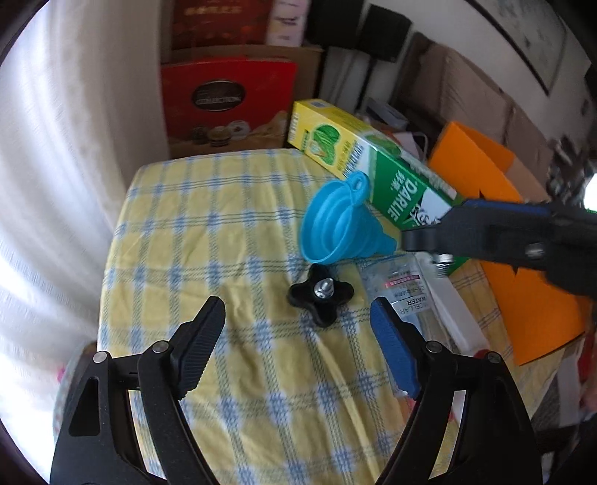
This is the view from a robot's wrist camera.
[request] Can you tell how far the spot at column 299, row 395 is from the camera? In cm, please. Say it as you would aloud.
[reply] Eleven centimetres
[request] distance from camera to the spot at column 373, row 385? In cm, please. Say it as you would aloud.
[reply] Twelve centimetres
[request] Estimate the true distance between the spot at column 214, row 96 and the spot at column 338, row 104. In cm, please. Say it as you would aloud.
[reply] Seventy centimetres
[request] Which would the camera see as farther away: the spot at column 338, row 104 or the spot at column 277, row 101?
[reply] The spot at column 338, row 104
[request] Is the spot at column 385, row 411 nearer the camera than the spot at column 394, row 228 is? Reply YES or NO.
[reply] YES
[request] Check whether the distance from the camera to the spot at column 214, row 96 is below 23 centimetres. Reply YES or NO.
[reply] NO
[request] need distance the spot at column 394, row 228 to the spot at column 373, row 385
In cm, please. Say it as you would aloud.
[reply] Fourteen centimetres
